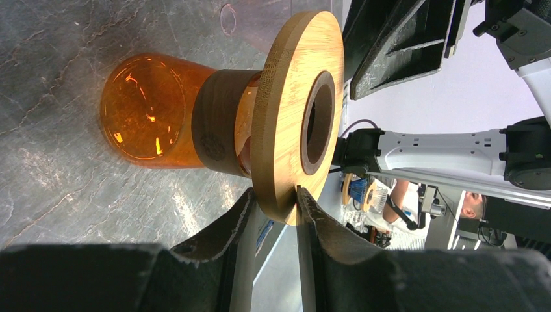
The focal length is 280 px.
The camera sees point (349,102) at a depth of 34 inches.
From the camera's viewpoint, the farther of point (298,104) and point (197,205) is point (197,205).
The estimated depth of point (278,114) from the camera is 5 inches.
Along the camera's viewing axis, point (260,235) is 18 inches out.
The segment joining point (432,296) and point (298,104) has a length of 4 inches.
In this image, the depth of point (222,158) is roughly 7 inches.
